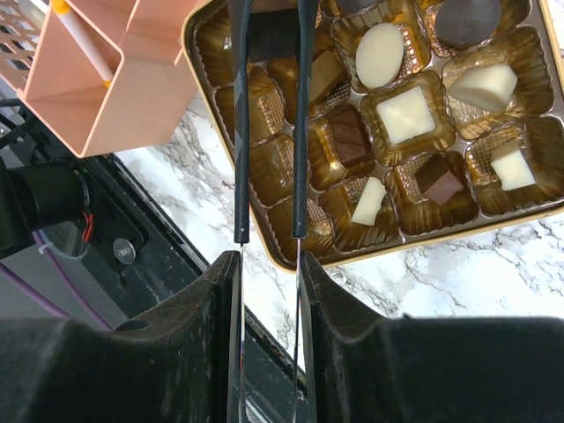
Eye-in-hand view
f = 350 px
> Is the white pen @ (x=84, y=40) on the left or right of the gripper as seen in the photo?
left
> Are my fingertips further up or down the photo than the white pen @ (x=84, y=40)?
down
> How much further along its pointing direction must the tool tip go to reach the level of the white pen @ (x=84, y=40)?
15.7 cm
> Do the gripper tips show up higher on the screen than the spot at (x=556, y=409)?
yes
